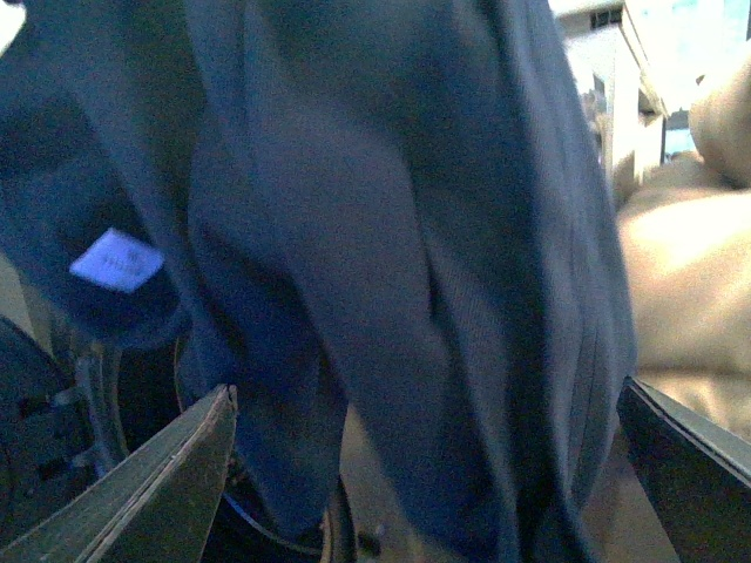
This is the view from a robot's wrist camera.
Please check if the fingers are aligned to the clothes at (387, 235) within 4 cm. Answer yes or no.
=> Yes.
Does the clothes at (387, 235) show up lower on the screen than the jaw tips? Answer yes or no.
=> No.
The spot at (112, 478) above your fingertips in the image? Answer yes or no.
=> No.
